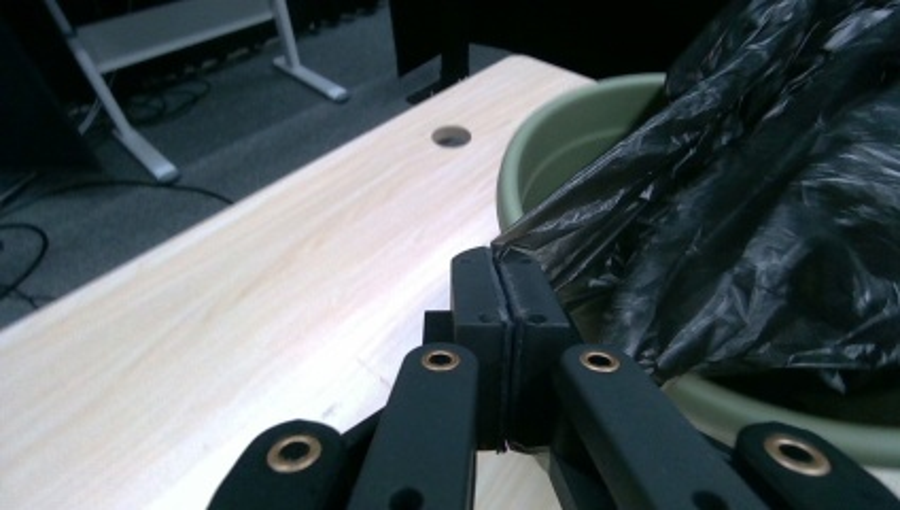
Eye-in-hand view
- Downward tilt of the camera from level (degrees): 47 degrees
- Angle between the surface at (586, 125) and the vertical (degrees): 13 degrees
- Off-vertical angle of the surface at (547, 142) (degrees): 11 degrees
